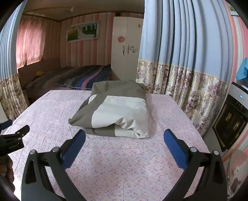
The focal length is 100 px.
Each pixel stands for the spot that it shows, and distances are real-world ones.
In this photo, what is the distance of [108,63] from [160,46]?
287.0 centimetres

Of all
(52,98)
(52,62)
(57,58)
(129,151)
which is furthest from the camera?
(57,58)

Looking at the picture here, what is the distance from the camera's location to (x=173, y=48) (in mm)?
552

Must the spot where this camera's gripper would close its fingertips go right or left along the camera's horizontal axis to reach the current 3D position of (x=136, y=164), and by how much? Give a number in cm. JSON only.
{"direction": "right", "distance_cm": 3.4}

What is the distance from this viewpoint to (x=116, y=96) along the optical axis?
43.3 cm

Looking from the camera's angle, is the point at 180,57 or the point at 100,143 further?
the point at 180,57

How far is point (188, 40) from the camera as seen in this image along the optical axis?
476mm

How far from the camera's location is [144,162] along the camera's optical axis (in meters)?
0.236

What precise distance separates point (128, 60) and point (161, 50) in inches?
85.12

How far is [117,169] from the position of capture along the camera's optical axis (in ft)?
0.700

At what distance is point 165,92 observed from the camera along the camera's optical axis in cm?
72.6

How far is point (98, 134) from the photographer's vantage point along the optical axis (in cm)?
31.8

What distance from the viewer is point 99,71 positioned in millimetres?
2181

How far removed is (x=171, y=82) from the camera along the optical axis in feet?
2.149

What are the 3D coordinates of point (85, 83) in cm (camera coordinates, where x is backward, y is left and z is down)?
(-144.9, 64.3, -29.7)

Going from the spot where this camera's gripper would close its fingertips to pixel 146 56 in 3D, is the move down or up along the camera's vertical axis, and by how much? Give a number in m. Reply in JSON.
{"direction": "up", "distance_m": 0.342}

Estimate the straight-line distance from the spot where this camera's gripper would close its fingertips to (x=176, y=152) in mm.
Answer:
77

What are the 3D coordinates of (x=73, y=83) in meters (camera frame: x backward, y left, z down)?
(-1.428, 0.869, -0.299)

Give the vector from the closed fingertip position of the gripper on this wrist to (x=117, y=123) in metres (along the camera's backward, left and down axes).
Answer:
(-0.155, 0.023, 0.032)

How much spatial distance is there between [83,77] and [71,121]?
1.574 meters

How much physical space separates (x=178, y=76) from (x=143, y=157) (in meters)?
0.618

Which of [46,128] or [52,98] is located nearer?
[46,128]

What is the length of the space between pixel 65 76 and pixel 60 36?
7.928 feet

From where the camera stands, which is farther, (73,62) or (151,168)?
(73,62)

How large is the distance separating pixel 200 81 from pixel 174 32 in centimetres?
46.4

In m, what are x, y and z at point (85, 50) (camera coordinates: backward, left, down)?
(-2.849, 1.405, -1.821)

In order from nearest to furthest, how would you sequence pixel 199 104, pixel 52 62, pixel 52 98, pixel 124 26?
pixel 52 98, pixel 199 104, pixel 124 26, pixel 52 62
